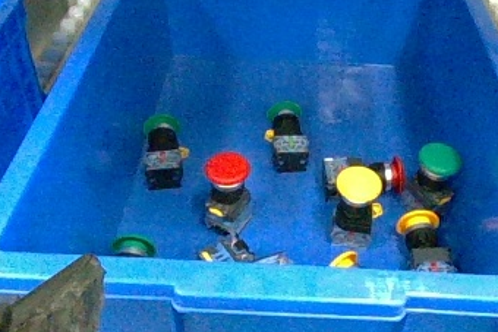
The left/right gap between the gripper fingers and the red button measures 63 mm left.
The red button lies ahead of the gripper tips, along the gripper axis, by 366 mm.
